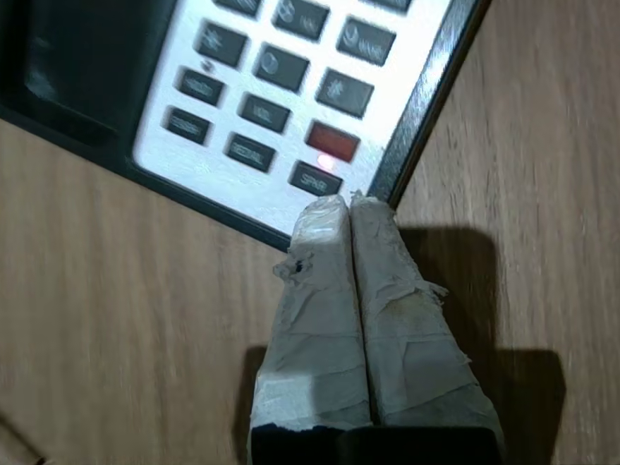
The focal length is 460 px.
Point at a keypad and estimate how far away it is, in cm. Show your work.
Pixel: (301, 15)
Edge pixels: (277, 9), (323, 25)
Span in pixels = √((323 − 277)² + (25 − 9)²) = 49 px
Real span ≈ 1.5 cm
Distance = focal length × real span / span in pixels = 460 × 1.5 / 49 = 14.1 cm
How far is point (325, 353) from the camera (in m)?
0.08
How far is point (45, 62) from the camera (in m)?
0.17
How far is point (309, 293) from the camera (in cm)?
8.9
